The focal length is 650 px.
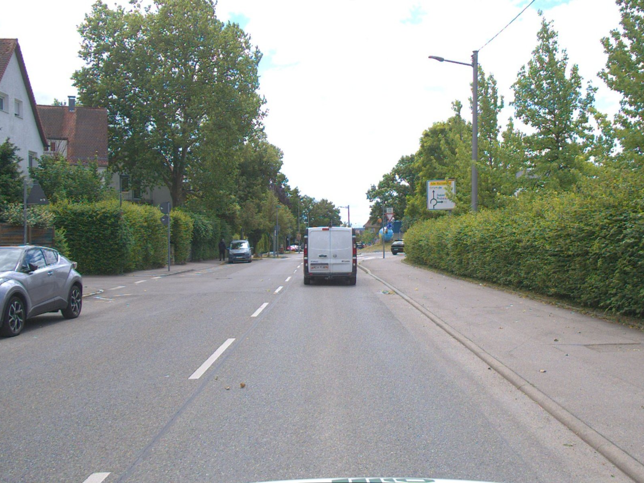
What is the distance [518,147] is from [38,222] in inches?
636

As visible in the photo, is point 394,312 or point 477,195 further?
point 477,195

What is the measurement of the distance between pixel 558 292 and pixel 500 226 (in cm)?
418

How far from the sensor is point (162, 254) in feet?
121

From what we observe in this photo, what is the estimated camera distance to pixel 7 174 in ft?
69.6

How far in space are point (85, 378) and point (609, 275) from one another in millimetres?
9121

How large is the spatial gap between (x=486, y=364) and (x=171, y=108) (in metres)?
53.2

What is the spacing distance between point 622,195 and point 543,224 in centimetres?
432

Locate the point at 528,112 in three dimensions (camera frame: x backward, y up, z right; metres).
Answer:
(-20.97, 4.03, 6.75)

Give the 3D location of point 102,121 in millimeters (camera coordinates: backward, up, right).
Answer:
(-53251, 9209, -17755)

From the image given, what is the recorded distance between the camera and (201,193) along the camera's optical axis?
2606 inches

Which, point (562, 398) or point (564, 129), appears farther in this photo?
point (564, 129)

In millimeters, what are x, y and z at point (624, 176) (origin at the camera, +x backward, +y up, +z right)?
(-11931, 1150, 5648)

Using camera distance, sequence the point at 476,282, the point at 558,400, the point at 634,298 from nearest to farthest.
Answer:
the point at 558,400, the point at 634,298, the point at 476,282

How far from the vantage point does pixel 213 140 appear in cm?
5681

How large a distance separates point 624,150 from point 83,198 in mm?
30155

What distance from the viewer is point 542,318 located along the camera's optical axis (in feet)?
38.1

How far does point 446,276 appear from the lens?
78.2 ft

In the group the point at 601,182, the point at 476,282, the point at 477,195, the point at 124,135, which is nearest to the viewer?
the point at 601,182

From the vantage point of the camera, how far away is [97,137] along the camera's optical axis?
5203cm

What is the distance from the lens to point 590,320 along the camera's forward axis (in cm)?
1097

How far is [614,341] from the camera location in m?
8.93
